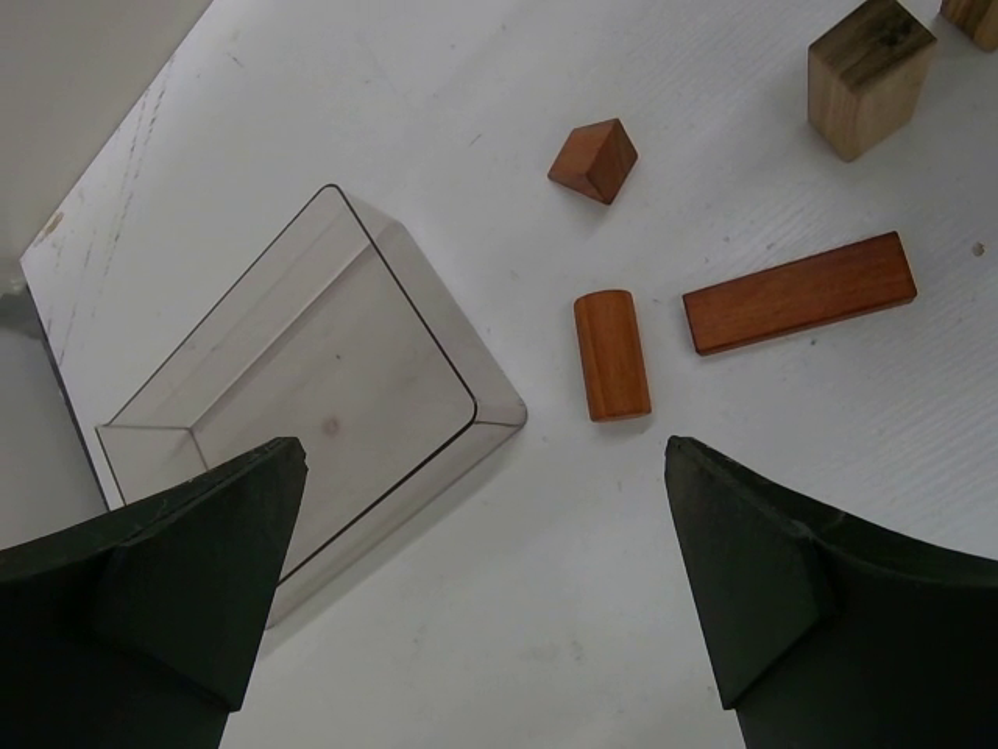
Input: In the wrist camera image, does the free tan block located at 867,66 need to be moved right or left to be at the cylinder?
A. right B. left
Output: B.
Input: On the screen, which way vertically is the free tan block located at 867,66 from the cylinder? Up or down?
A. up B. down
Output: A.
